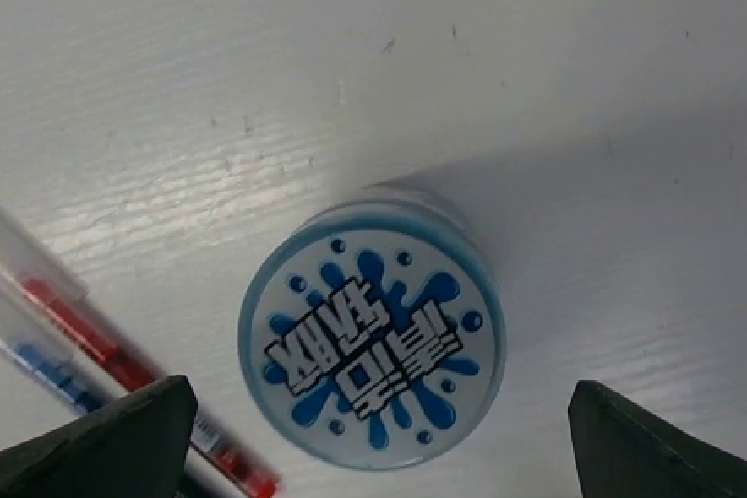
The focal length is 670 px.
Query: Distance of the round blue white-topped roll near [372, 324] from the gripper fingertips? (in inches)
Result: The gap is 0.7 in.
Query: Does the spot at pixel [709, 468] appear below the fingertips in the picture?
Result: Yes.
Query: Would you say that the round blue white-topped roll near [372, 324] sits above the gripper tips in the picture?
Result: Yes.
